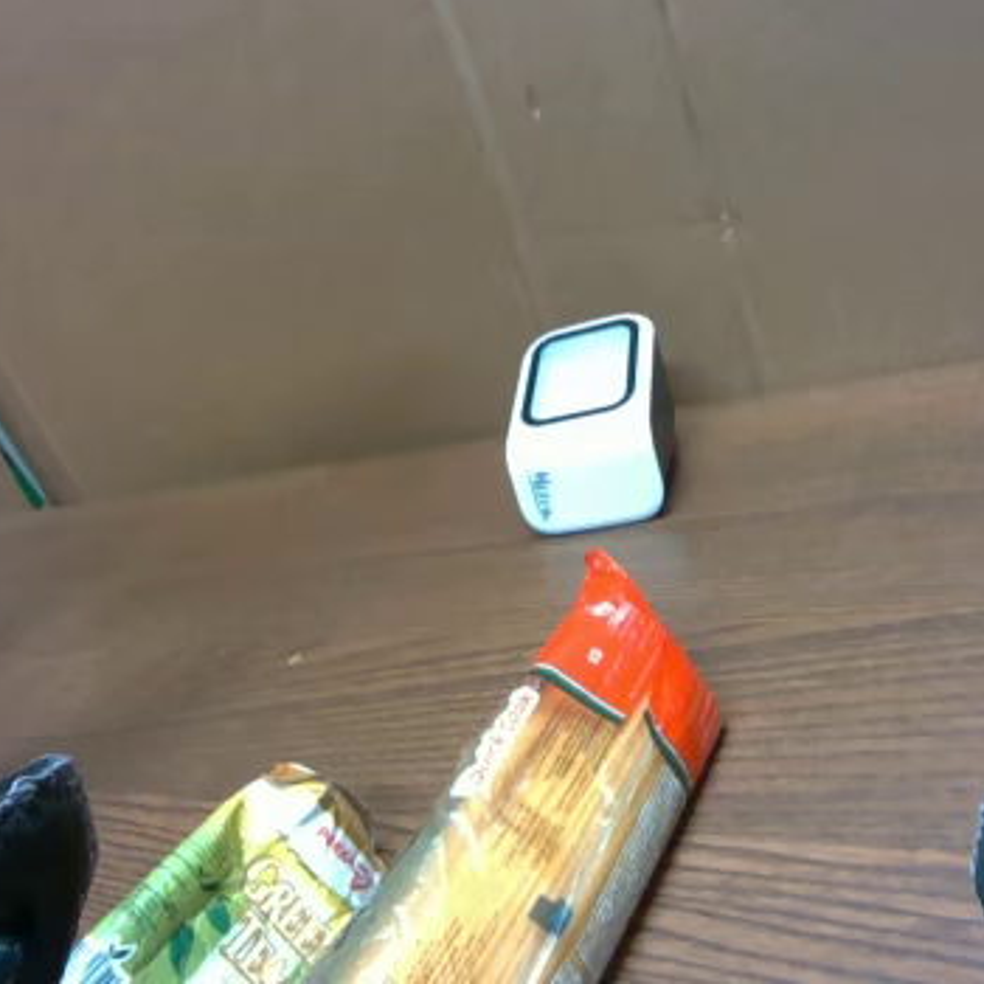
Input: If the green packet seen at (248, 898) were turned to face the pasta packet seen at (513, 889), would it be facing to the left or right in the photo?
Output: right
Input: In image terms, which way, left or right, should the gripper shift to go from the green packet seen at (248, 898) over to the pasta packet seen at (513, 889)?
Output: right
